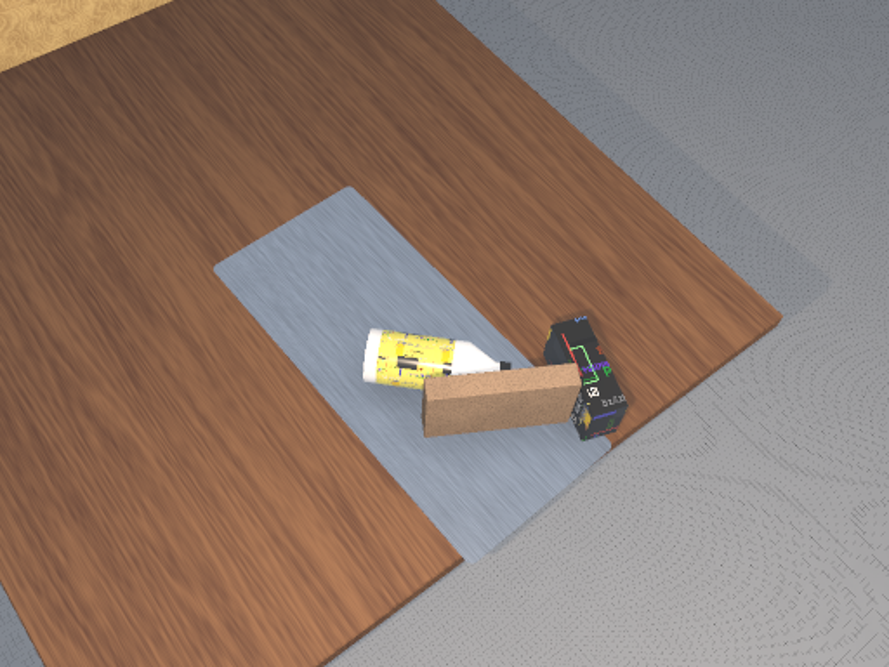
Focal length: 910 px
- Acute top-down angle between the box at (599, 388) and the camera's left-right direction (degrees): 72
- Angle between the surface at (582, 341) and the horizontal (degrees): 0
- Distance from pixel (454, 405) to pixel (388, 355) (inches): 4
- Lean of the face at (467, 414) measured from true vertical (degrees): 0
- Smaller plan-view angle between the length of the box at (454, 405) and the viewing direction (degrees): 77
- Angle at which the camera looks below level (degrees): 58
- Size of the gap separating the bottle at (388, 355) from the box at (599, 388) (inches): 2
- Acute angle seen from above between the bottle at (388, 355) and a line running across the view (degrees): 8
